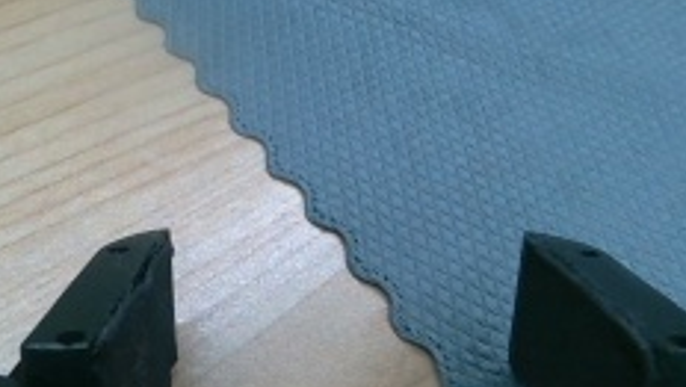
the surface at [288, 285] observed depth: 115 millimeters.
the surface at [456, 338] camera depth: 113 millimeters.
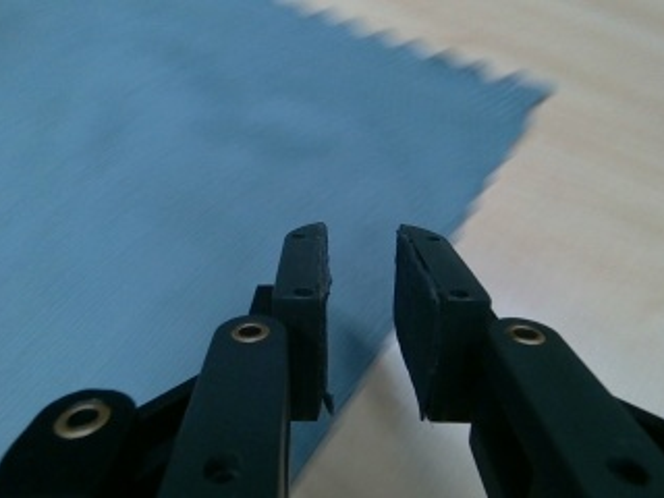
the surface at [397, 397] observed depth: 119 millimeters.
the surface at [115, 357] camera depth: 123 millimeters.
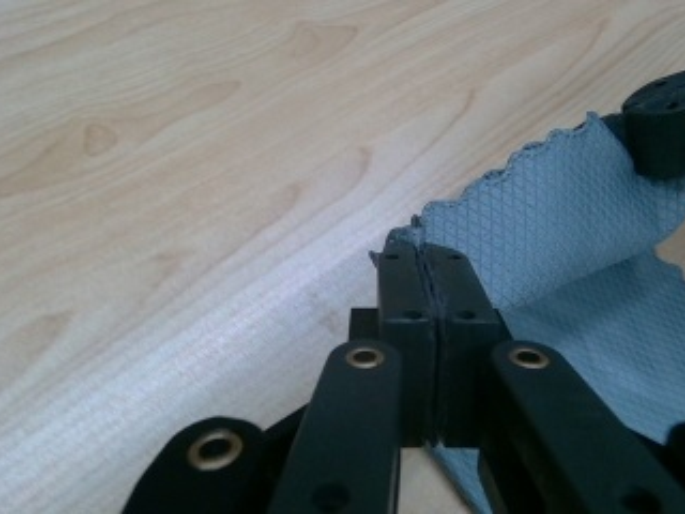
the surface at [219, 253] observed depth: 156 millimeters.
the surface at [189, 292] camera depth: 148 millimeters.
